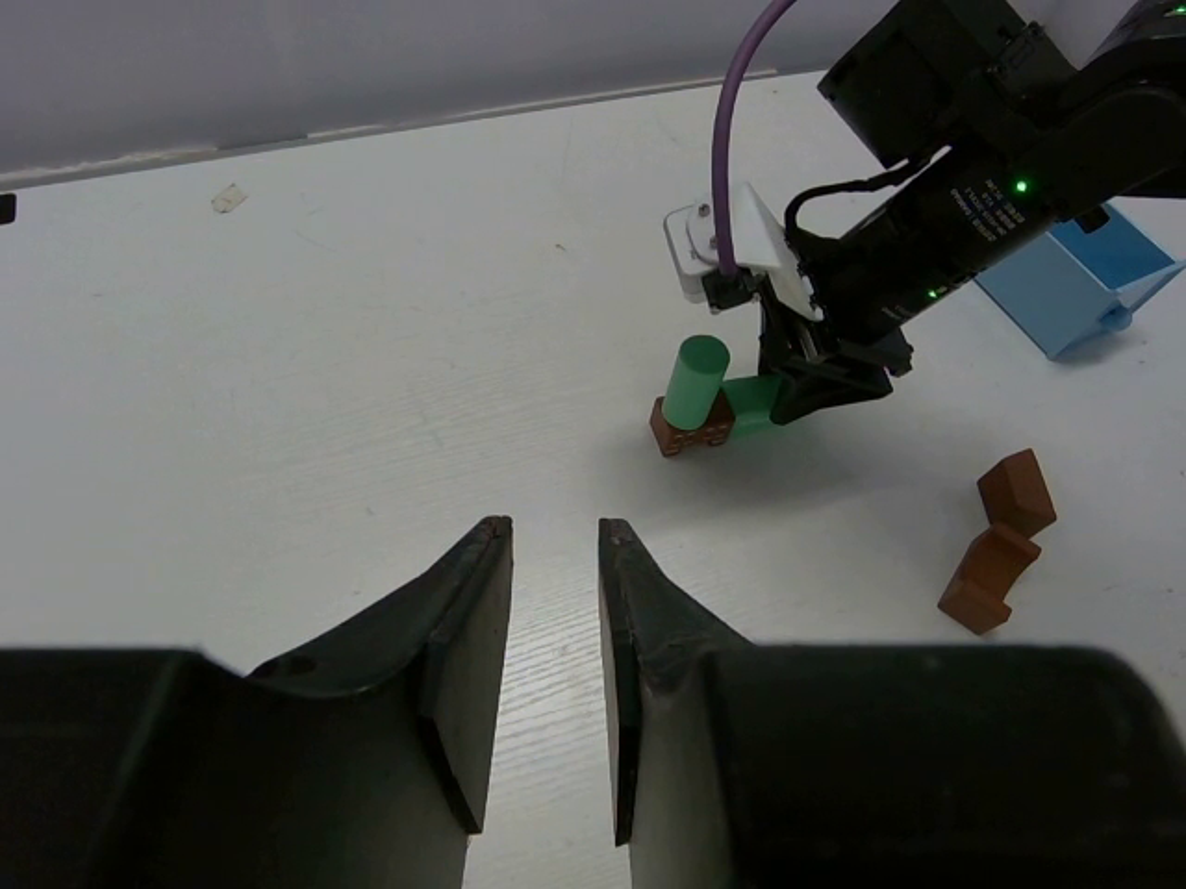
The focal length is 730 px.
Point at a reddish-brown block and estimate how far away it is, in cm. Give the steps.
Location: (997, 554)
Endpoints: (965, 625), (1016, 532)
Apparent size = √((1016 − 965)² + (625 − 532)²) = 106 px
Real size ≈ 6.4 cm
Depth = focal length × real size / apparent size = 730 × 6.4 / 106 = 44.1 cm
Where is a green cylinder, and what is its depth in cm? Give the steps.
Location: (701, 362)
Endpoints: (672, 375), (718, 390)
Apparent size = √((718 − 672)² + (390 − 375)²) = 48 px
Real size ≈ 2.8 cm
Depth = focal length × real size / apparent size = 730 × 2.8 / 48 = 42.6 cm
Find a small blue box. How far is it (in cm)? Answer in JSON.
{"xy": [1072, 287], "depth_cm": 51.4}
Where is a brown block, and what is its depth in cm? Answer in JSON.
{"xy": [1014, 491], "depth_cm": 45.1}
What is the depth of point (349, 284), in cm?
53.5
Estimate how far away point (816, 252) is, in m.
0.38
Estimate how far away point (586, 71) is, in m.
0.69
